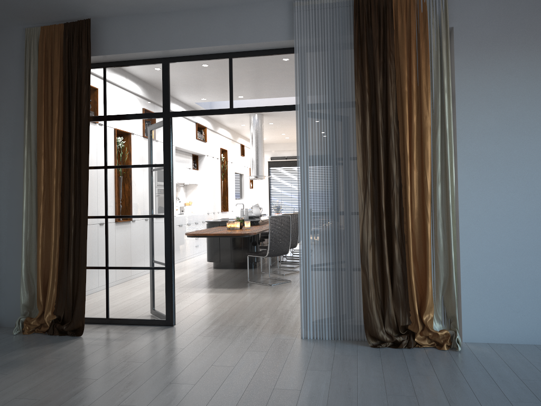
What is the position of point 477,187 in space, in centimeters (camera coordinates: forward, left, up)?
(398, -176, 3)

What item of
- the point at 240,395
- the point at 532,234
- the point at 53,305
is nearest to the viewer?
the point at 240,395

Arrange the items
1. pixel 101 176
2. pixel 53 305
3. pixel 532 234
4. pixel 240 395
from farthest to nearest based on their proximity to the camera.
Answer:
1. pixel 101 176
2. pixel 53 305
3. pixel 532 234
4. pixel 240 395

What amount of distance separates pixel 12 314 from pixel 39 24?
9.74 feet

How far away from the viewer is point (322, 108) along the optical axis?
4.18 meters

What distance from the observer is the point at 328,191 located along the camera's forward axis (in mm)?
4152

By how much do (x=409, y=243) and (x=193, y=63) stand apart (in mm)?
2696

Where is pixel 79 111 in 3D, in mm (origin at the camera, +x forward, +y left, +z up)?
(4575, 1865, 770)

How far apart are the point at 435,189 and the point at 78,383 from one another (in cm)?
312

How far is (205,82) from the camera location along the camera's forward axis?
4669mm

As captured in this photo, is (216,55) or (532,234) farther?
(216,55)

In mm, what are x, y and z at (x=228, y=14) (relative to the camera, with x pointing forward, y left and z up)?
(4409, 395, 1658)

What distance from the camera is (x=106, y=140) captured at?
485cm

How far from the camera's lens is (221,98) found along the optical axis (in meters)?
4.64

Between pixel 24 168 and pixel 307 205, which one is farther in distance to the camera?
pixel 24 168

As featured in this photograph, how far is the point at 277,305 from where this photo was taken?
550 cm

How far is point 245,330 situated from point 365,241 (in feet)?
4.88

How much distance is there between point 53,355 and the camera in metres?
3.84

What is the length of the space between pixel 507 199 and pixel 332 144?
1.54 metres

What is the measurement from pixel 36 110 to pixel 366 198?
11.0ft

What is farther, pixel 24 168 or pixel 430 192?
pixel 24 168

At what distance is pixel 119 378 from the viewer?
3303mm

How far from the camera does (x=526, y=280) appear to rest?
390cm
